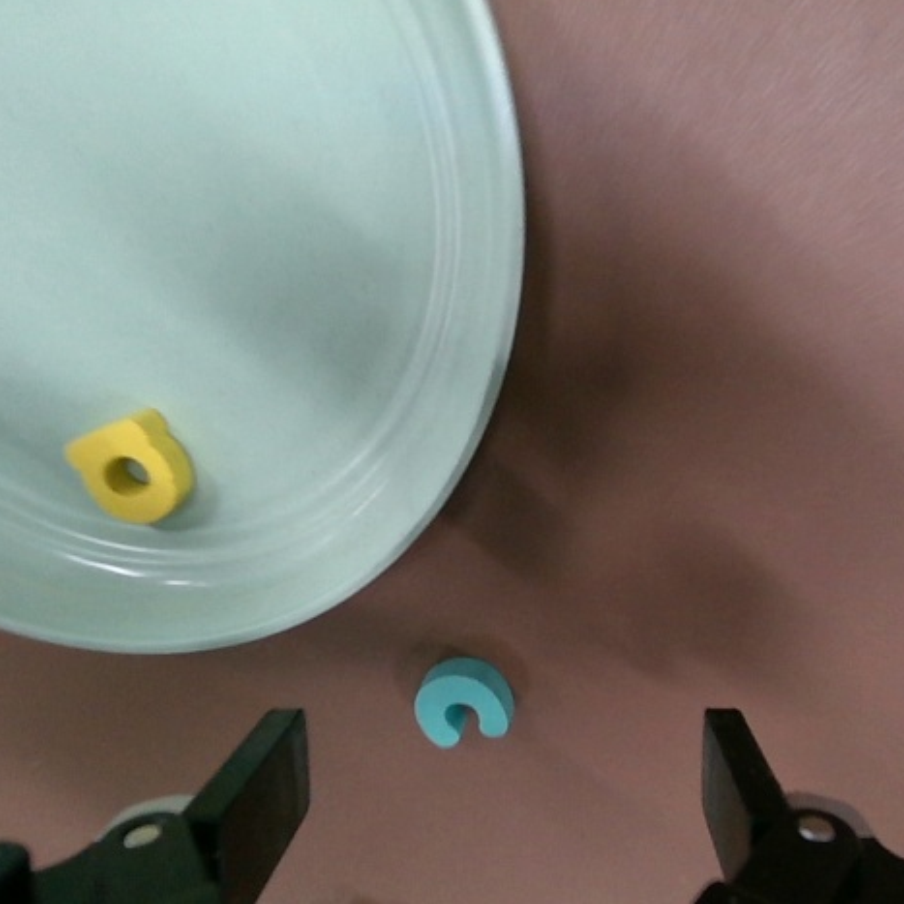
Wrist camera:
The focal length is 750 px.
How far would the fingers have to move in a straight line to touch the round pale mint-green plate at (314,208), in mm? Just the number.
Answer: 119
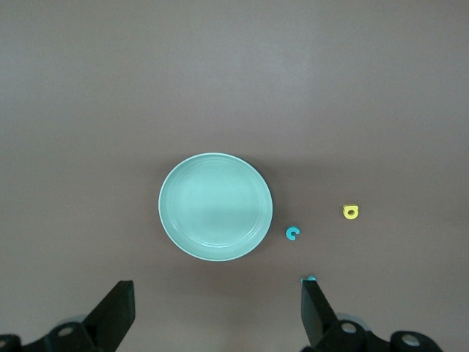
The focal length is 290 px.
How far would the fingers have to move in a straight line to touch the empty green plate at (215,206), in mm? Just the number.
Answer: 350
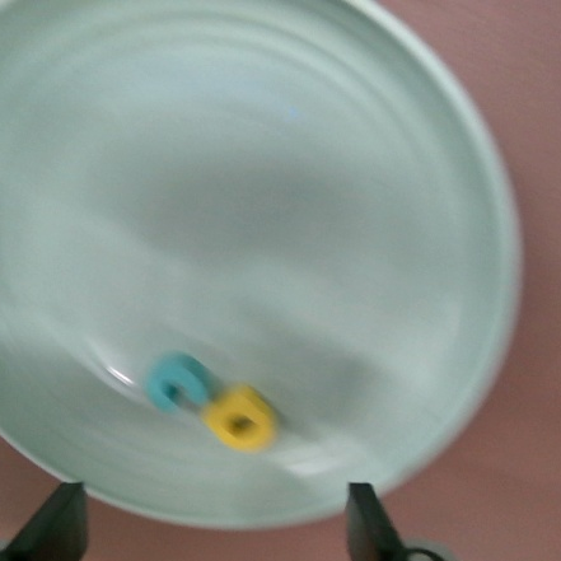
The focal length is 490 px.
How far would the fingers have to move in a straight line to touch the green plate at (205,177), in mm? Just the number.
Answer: 106
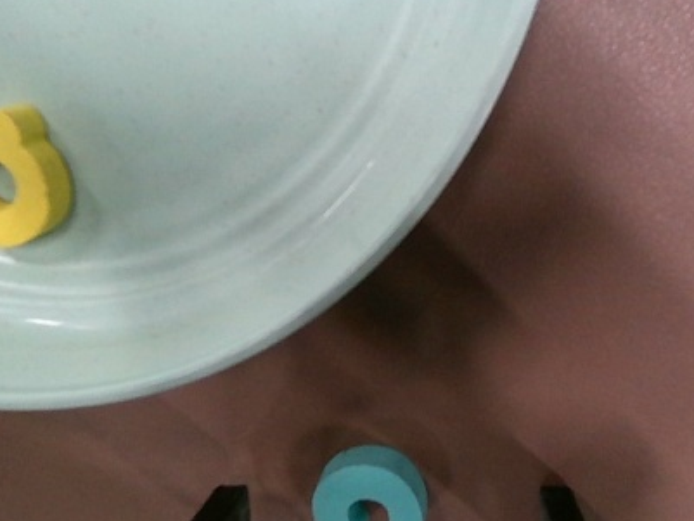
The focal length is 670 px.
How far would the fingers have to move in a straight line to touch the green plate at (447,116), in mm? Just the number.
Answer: 105
